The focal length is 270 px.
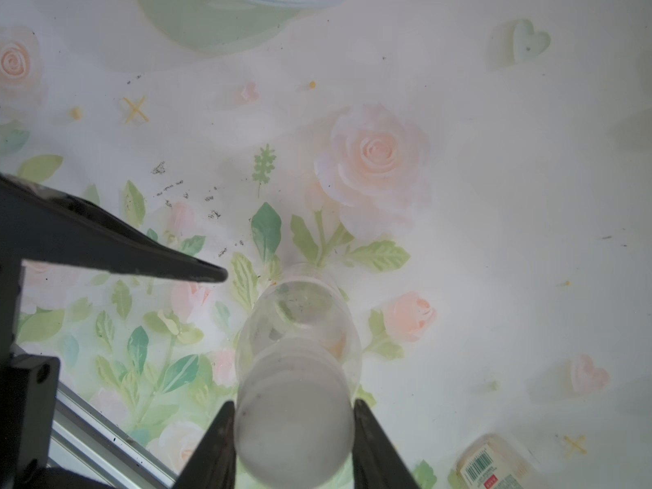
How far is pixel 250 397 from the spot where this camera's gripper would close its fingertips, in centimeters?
1.9

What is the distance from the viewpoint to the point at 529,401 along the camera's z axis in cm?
28.9

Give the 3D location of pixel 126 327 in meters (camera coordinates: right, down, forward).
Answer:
(-0.212, 0.082, 0.264)

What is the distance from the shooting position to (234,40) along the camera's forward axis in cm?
26.4

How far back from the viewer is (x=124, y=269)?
8.2 cm

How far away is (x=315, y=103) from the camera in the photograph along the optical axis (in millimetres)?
270

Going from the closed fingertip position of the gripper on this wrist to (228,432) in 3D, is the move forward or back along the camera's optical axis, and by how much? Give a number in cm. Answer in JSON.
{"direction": "back", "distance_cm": 1.7}

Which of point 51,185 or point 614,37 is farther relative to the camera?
point 614,37

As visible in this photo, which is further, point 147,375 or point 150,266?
point 147,375

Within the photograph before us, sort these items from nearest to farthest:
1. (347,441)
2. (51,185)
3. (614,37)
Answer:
(347,441)
(51,185)
(614,37)

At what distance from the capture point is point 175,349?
26.8 cm

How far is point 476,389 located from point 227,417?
11.26 inches

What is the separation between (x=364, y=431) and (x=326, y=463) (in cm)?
1.8

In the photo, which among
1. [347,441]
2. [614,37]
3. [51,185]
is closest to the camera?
[347,441]

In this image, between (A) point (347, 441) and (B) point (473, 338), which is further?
(B) point (473, 338)

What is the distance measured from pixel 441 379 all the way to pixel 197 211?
29.1 cm

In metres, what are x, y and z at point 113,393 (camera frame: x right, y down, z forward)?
(-0.232, 0.151, 0.266)

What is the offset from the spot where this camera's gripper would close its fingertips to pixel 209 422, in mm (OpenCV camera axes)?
(-114, 123, 180)

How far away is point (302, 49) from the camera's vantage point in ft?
0.879

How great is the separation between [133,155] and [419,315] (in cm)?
32.4

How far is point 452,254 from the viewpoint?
0.281m

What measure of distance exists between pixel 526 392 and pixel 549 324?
0.066 meters

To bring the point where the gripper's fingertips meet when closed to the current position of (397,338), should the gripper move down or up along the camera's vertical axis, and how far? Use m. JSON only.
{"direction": "down", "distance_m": 0.034}

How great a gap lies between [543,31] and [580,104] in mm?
70

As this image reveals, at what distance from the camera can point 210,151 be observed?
0.265m

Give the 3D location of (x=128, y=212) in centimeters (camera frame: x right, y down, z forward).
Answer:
(-20.5, -3.0, 26.1)

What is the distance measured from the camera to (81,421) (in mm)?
270
